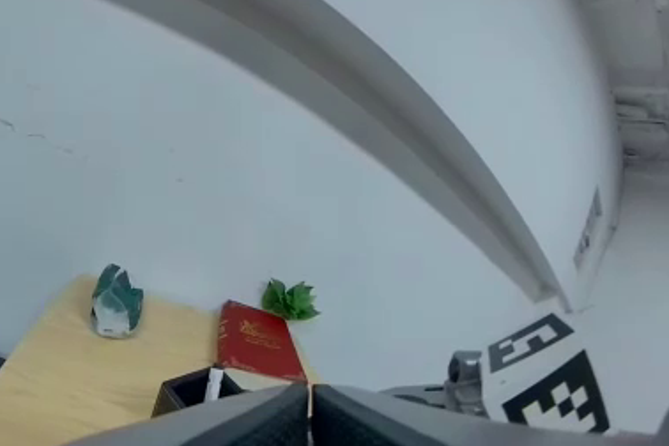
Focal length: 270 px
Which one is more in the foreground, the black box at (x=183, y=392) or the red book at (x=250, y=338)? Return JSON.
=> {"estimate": "black box"}
